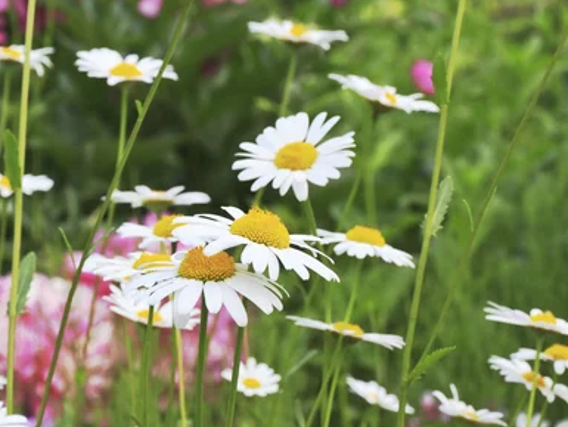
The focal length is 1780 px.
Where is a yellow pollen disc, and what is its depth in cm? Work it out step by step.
Location: (207, 266)
Edges: (179, 266), (235, 266)
Apparent size = 235 − 179 = 56 px
Actual size ≈ 1.8 cm
Depth = focal length × actual size ÷ apparent size = 1780 × 1.8 ÷ 56 = 57.2 cm
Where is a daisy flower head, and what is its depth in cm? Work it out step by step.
Location: (255, 241)
Edges: (179, 217), (337, 275)
Apparent size = √((337 − 179)² + (275 − 217)²) = 168 px
Actual size ≈ 5.3 cm
Depth = focal length × actual size ÷ apparent size = 1780 × 5.3 ÷ 168 = 56.2 cm
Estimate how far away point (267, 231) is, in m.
0.568
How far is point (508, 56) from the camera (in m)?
1.439
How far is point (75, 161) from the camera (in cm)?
117.8
